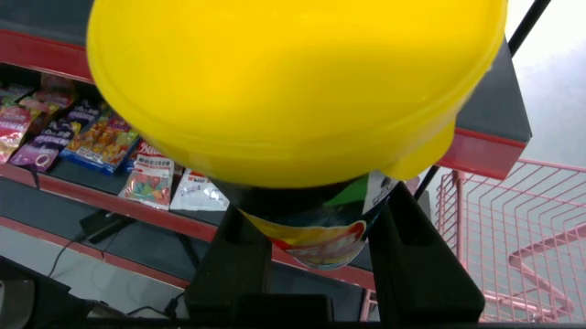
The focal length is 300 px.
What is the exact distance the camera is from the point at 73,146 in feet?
2.44

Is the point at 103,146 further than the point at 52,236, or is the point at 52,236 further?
the point at 52,236

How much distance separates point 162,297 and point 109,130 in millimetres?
580

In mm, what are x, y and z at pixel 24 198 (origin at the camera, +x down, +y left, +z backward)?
(122, 979, -1105)

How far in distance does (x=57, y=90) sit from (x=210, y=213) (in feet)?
2.12

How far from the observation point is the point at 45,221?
1060mm

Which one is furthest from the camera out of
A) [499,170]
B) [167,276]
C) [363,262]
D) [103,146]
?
[167,276]

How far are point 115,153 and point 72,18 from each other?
1.376 ft

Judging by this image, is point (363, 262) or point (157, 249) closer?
point (363, 262)

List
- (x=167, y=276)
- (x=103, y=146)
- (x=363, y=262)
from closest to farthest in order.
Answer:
(x=363, y=262), (x=103, y=146), (x=167, y=276)

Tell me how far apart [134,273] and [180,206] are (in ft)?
1.78

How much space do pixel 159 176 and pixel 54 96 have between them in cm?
47.3

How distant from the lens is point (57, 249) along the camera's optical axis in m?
1.07

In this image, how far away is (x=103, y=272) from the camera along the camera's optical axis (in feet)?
3.42

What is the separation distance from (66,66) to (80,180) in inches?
18.17

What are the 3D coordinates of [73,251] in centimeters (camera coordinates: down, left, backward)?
(30.9, 77.6, -107.4)

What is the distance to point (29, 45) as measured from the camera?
0.35m

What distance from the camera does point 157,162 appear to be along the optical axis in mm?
706

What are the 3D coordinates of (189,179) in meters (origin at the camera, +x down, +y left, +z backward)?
(0.032, 0.230, -0.687)

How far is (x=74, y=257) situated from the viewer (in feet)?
3.50

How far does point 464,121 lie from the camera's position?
0.27m

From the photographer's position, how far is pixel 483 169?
0.933 feet
